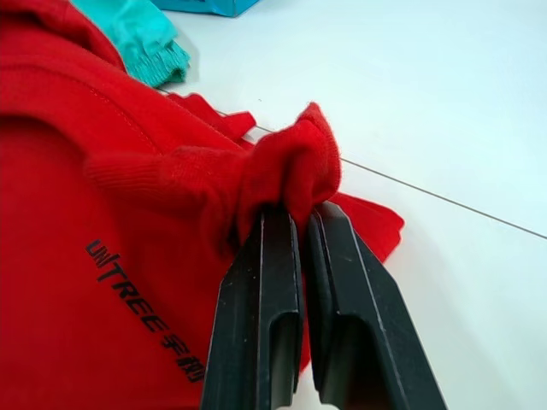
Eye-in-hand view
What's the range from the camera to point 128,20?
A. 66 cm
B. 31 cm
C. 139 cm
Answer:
B.
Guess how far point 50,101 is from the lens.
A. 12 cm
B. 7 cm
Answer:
A.
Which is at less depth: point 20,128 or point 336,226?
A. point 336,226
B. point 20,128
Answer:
A.
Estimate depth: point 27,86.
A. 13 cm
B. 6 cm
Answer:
A.
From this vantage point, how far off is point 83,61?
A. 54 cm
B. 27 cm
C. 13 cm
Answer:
C.
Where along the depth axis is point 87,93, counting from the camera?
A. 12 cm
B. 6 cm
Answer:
A.
